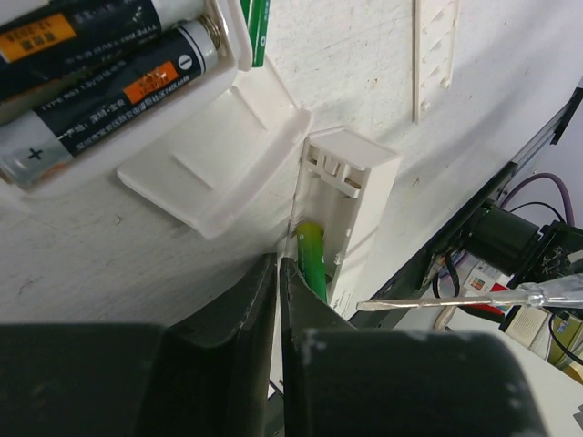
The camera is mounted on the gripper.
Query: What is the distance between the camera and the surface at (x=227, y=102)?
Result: The surface at (x=227, y=102) has a depth from the camera of 94 mm.
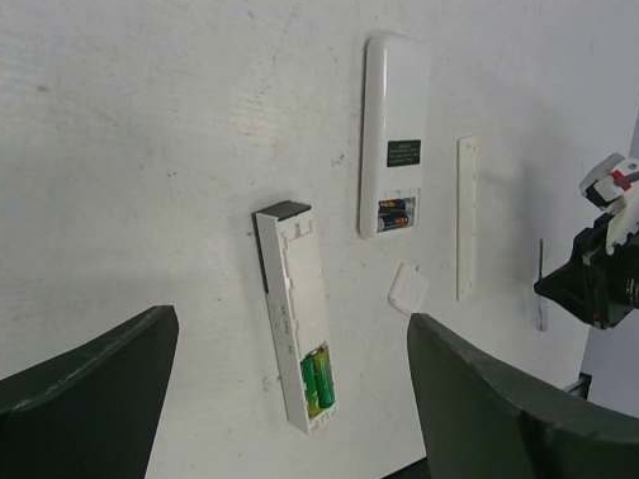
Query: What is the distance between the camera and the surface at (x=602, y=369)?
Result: The surface at (x=602, y=369) has a depth from the camera of 816 mm.
